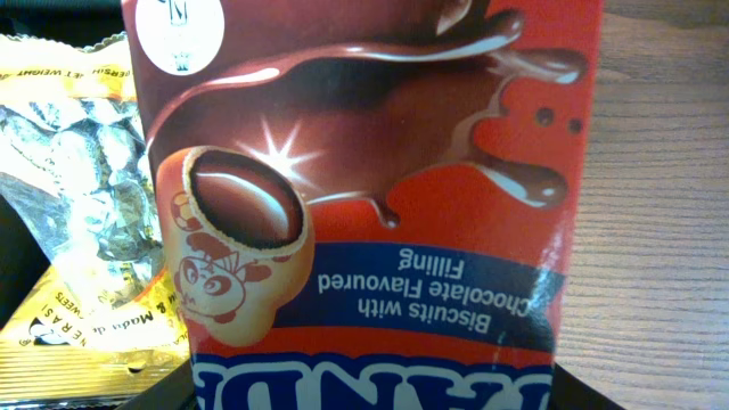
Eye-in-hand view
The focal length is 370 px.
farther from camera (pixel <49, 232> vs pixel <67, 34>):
Pixel <67, 34>.
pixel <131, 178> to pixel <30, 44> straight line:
54 millimetres.
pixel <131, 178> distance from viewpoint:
130 millimetres.
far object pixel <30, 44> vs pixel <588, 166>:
Pixel <588, 166>.
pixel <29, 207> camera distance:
130 millimetres.
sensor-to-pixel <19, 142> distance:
125 millimetres.
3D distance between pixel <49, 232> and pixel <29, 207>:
11 millimetres.
